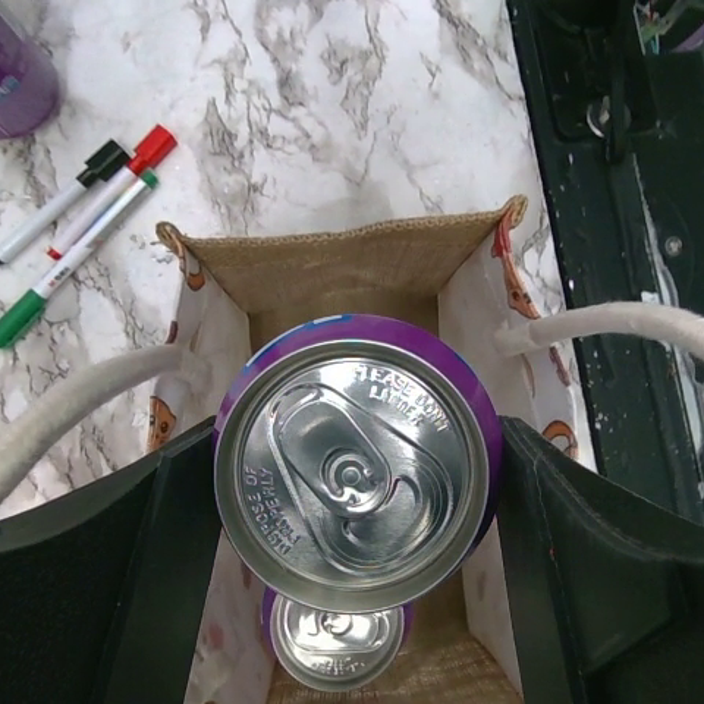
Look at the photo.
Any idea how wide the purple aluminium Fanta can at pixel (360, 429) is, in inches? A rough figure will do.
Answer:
The purple aluminium Fanta can at pixel (360, 429) has a width of 2 in.
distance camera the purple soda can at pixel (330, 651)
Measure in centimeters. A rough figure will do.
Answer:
The distance between the lens and the purple soda can at pixel (330, 651) is 23 cm.
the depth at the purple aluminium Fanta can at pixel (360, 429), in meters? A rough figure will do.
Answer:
Looking through the camera, the purple aluminium Fanta can at pixel (360, 429) is about 0.11 m away.
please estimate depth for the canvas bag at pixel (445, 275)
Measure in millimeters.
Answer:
Seen from the camera, the canvas bag at pixel (445, 275) lies at a depth of 300 mm.
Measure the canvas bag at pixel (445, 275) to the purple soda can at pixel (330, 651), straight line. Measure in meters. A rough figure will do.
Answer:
The estimated distance from the purple soda can at pixel (330, 651) to the canvas bag at pixel (445, 275) is 0.18 m.
